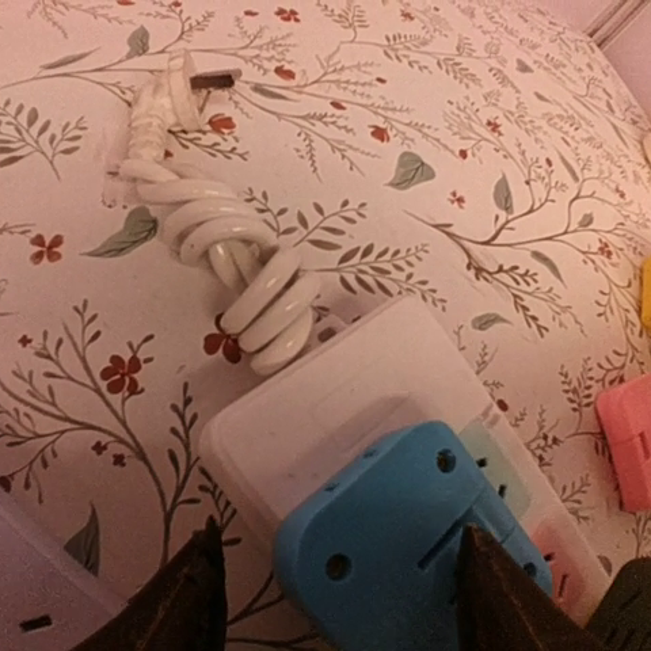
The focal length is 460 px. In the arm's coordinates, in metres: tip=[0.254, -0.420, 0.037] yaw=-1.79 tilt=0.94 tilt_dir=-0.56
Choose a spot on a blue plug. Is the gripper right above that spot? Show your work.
Blue plug: at (365, 552)
Going straight down, the gripper lands at: (340, 553)
Error right in the picture ≈ 0.001 m
Error up in the picture ≈ 0.000 m
Picture right, in the arm's axes = (cos(yaw), sin(yaw)) = (cos(-1.79), sin(-1.79)) = (-0.217, -0.976)
Picture up, in the arm's axes = (-sin(yaw), cos(yaw)) = (0.976, -0.217)
Move = error right · picture right + error up · picture up = 0.001 · (-0.217, -0.976) + 0.000 · (0.976, -0.217) = (0.000, -0.001) m
New position = tip + move = (0.254, -0.420) + (0.000, -0.001) = (0.254, -0.421) m
Length of the move = √(0.000² + (-0.001)²) = 0.001 m
Lined up (within 0.02 m)? 0.001 < 0.02, so yes
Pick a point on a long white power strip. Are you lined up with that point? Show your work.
Long white power strip: at (392, 373)
Going straight down, the gripper lands at: (340, 553)
Error right in the picture ≈ 0.018 m
Error up in the picture ≈ 0.046 m
Picture right, in the arm's axes = (cos(yaw), sin(yaw)) = (cos(-1.79), sin(-1.79)) = (-0.217, -0.976)
Picture up, in the arm's axes = (-sin(yaw), cos(yaw)) = (0.976, -0.217)
Move = error right · picture right + error up · picture up = 0.018 · (-0.217, -0.976) + 0.046 · (0.976, -0.217) = (0.041, -0.028) m
New position = tip + move = (0.254, -0.420) + (0.041, -0.028) = (0.295, -0.448) m
Length of the move = √(0.041² + (-0.028)²) = 0.050 m
Lined up (within 0.02 m)? 0.050 ≥ 0.02, so no
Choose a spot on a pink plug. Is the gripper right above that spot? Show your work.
Pink plug: at (634, 410)
Going straight down, the gripper lands at: (340, 553)
Error right in the picture ≈ 0.163 m
Error up in the picture ≈ 0.046 m
Picture right, in the arm's axes = (cos(yaw), sin(yaw)) = (cos(-1.79), sin(-1.79)) = (-0.217, -0.976)
Picture up, in the arm's axes = (-sin(yaw), cos(yaw)) = (0.976, -0.217)
Move = error right · picture right + error up · picture up = 0.163 · (-0.217, -0.976) + 0.046 · (0.976, -0.217) = (0.010, -0.169) m
New position = tip + move = (0.254, -0.420) + (0.010, -0.169) = (0.264, -0.589) m
Length of the move = √(0.010² + (-0.169)²) = 0.169 m
Lined up (within 0.02 m)? 0.169 ≥ 0.02, so no
